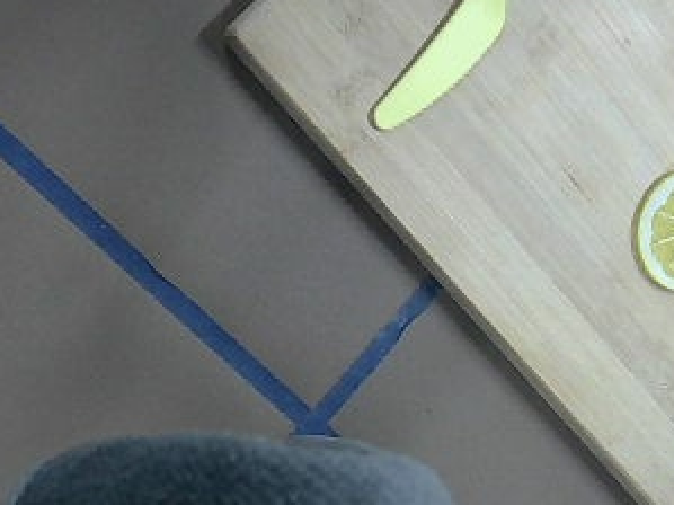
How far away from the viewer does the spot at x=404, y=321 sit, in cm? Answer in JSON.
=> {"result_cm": 47.2}
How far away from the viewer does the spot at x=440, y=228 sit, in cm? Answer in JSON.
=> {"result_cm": 45.6}
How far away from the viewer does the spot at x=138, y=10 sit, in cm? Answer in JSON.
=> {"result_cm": 42.0}
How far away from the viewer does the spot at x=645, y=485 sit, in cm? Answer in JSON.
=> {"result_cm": 50.6}
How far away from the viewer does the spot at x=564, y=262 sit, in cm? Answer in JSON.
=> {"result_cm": 47.8}
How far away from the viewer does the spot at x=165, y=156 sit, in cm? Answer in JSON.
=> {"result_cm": 42.9}
